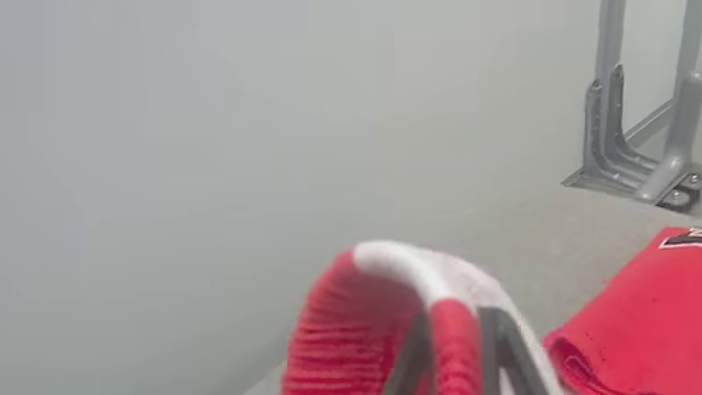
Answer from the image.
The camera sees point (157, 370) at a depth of 28.2 in.
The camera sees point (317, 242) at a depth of 32.0 in.
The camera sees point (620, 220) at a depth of 20.6 in.
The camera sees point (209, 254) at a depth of 28.2 in.
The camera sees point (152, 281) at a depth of 26.8 in.
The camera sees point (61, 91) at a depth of 22.6 in.
